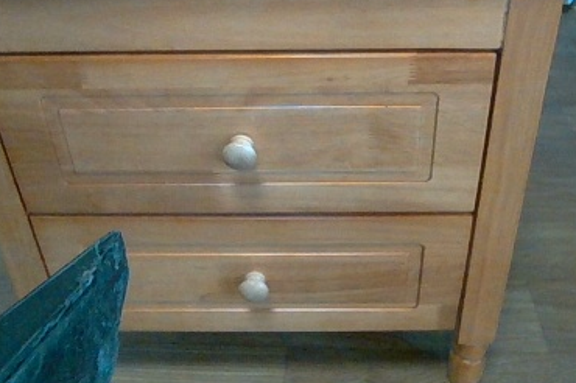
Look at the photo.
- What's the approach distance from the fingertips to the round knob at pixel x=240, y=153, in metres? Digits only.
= 0.30
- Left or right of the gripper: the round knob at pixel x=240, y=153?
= left
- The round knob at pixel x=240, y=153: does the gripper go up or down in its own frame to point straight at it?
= down
